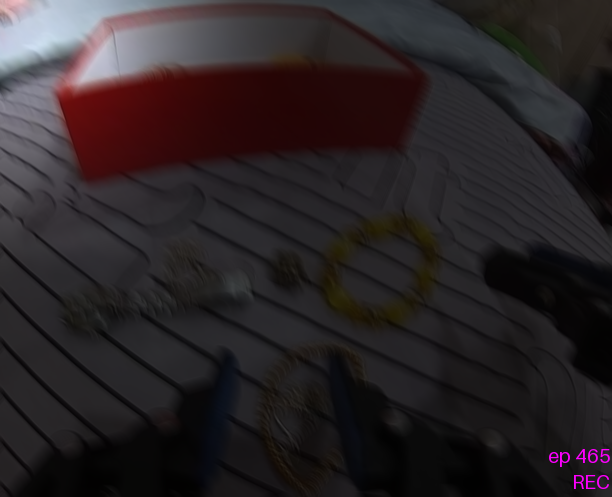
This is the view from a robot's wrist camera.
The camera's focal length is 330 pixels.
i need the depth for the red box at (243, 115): 0.178m
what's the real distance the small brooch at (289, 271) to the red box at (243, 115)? 0.096m
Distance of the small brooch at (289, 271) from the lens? 0.151m
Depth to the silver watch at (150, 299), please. 0.137m
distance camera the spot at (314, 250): 0.173m
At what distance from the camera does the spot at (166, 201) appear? 0.176m
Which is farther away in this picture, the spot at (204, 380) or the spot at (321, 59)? the spot at (321, 59)
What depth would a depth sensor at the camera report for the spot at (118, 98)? 0.141m
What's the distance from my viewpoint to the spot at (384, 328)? 0.153m
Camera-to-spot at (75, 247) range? 0.146m
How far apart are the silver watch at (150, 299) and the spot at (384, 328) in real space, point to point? 0.110m
